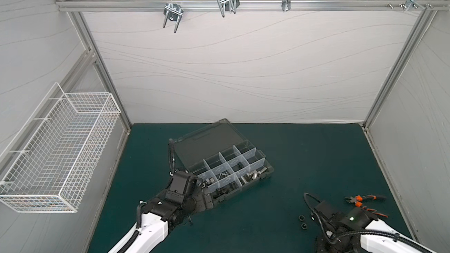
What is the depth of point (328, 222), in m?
0.646
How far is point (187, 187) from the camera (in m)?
0.659
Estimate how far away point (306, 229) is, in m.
0.903
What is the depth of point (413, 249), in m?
0.494
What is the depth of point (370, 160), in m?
1.135
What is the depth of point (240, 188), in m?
0.987
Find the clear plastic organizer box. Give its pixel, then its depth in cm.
(222, 159), 105.5 cm
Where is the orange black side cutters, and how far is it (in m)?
(357, 200), 0.968 m
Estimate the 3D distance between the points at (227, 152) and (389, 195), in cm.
67.5
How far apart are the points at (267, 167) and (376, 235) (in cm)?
55.6
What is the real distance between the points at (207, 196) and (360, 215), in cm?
42.8
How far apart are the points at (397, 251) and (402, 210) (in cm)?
61.4
